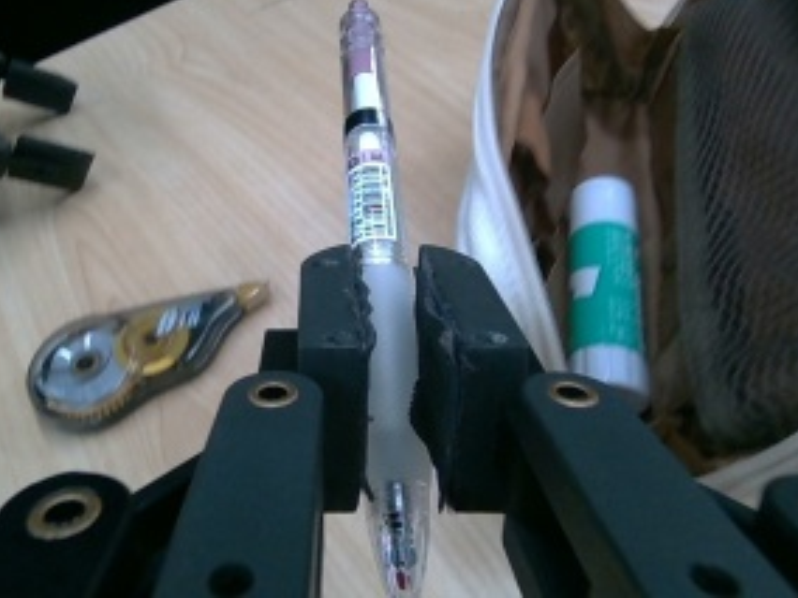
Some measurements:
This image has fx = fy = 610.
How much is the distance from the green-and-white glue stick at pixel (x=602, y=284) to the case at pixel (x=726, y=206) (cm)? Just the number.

4.5

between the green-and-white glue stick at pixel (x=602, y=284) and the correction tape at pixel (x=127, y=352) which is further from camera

correction tape

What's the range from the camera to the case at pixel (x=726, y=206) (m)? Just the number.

0.190

